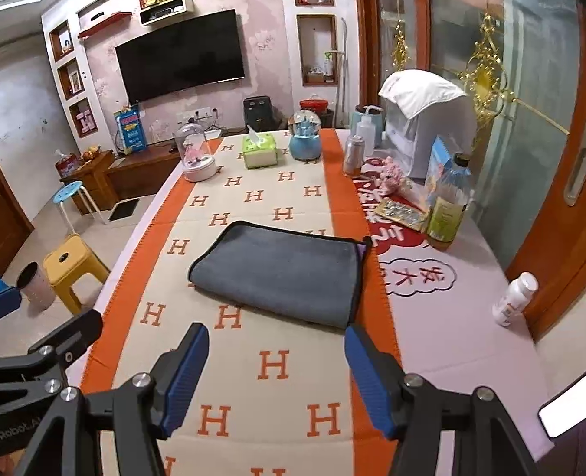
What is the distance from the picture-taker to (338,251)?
0.490m

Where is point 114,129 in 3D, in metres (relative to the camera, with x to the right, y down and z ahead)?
(-1.721, -1.115, 2.027)

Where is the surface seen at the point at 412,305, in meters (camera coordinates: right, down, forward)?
(0.205, 0.111, 0.408)

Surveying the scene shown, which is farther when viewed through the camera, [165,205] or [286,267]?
[165,205]

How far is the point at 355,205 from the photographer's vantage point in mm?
618

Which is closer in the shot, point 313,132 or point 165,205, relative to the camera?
point 165,205

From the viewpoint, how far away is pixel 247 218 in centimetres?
60.0

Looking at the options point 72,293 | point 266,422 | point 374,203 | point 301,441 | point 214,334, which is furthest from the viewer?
point 72,293

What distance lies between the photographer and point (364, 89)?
1.452 m

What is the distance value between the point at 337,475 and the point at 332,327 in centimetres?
22.4

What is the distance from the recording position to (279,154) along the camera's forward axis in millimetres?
841

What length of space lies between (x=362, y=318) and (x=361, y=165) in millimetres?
447

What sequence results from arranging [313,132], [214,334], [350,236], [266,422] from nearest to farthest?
[266,422], [214,334], [350,236], [313,132]

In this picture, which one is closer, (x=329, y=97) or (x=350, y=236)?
(x=350, y=236)

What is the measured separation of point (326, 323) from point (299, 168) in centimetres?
50.4

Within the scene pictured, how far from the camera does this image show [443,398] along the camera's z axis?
0.070 metres

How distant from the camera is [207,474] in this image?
0.225m

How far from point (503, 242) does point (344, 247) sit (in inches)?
19.37

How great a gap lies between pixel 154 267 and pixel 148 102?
2207 millimetres

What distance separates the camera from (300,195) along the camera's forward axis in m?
0.659

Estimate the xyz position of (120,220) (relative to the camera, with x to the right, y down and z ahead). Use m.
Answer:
(-1.484, -0.182, 1.955)

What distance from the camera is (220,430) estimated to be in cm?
27.5

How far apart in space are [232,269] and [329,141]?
2.124 ft
